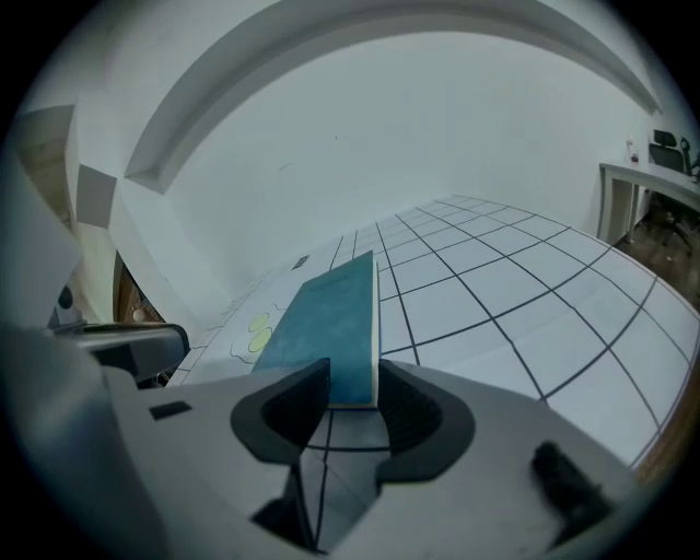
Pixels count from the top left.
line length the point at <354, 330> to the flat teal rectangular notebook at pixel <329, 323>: 3 centimeters.
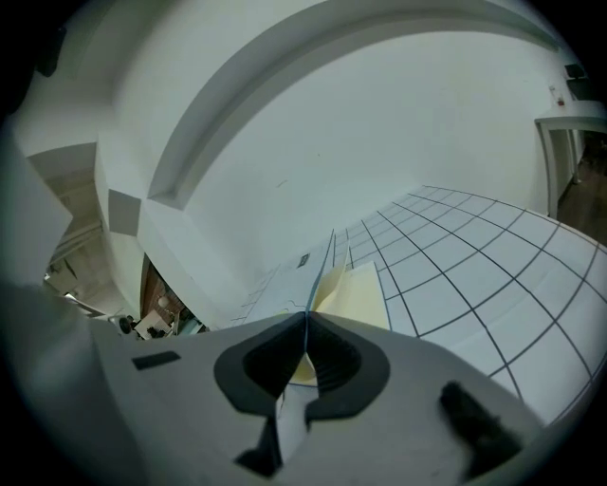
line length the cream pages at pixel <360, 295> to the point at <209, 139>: 81 centimeters.
